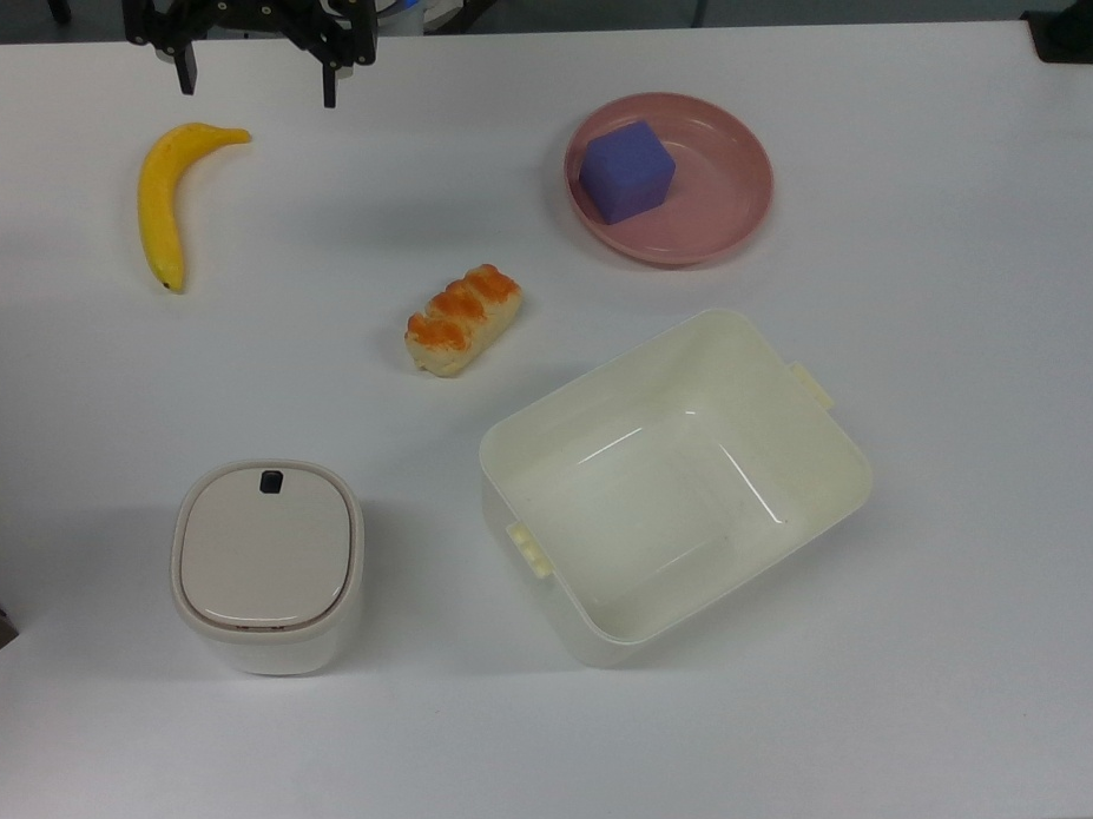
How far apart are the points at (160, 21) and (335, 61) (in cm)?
10.9
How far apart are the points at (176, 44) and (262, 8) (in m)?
0.071
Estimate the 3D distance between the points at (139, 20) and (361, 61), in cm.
13.3
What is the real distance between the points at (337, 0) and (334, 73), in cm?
5.8
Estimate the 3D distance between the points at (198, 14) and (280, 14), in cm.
4.9
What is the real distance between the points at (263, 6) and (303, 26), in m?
0.029
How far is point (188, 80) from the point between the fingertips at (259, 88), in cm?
4.6
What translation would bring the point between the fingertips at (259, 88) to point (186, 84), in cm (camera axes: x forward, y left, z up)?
-1.6, 4.4, -0.2
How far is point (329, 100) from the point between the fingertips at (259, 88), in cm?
4.9
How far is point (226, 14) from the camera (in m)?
0.609
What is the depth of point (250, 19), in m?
0.623
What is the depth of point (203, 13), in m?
0.612
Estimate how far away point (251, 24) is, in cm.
62.5
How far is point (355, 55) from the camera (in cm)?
64.3
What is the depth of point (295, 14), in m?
0.617
